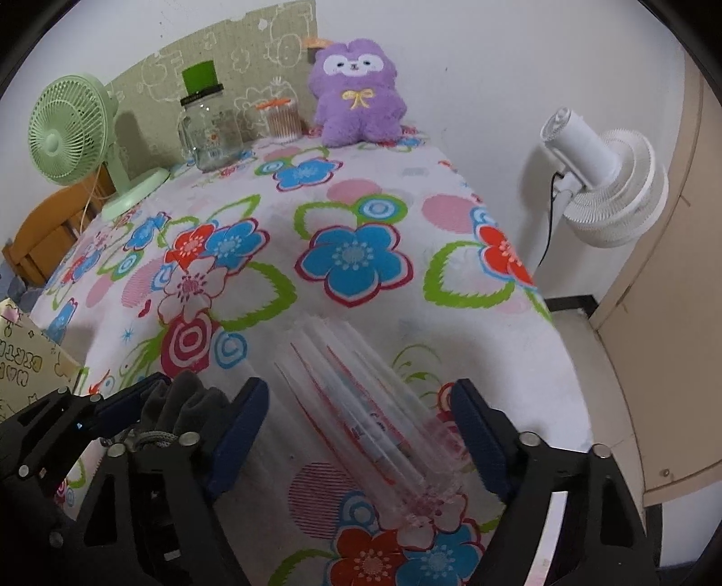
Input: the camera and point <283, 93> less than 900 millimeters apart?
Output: yes
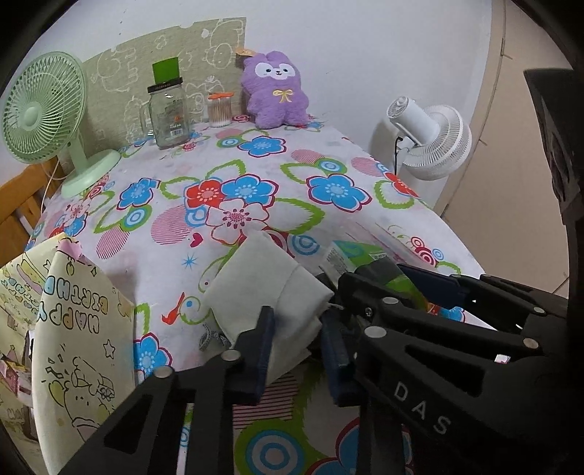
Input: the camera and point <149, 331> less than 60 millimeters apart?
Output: no
